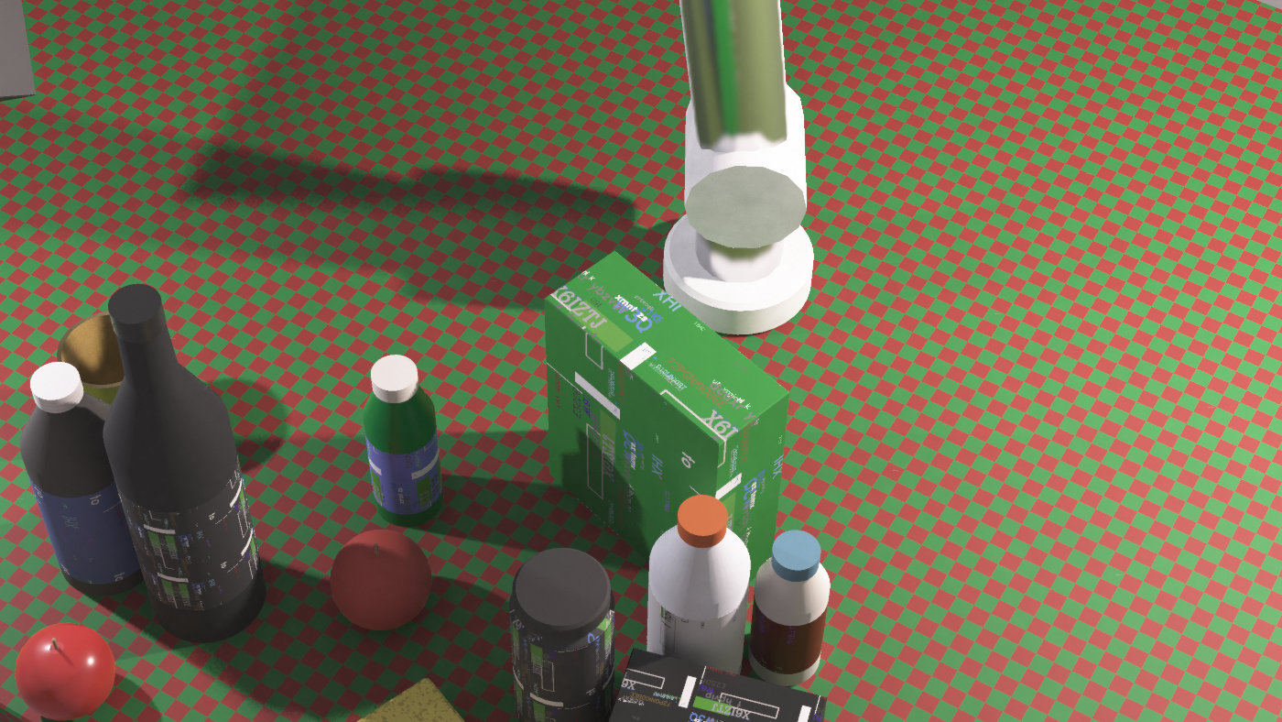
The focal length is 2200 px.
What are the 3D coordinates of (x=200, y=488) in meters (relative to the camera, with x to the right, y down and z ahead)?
(-0.267, 0.077, 1.333)

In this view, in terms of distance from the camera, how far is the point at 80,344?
1.528 m

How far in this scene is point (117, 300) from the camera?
4.098 feet

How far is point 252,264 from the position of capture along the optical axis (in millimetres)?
1668

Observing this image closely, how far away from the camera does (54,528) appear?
1427 millimetres

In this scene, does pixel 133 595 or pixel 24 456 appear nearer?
pixel 24 456

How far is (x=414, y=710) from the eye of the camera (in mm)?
1381

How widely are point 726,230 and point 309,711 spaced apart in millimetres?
439

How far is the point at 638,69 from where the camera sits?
180.7cm

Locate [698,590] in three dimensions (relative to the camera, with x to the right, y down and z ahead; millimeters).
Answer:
(35, 139, 1338)

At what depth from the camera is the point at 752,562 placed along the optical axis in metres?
1.474

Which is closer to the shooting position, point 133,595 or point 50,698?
point 50,698

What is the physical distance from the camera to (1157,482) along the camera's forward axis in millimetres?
1549

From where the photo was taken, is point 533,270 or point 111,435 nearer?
point 111,435

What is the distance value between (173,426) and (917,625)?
20.12 inches

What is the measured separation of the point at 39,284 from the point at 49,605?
289 mm

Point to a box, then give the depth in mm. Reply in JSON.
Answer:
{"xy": [657, 411], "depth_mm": 1365}

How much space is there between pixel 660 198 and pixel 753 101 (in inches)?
9.98
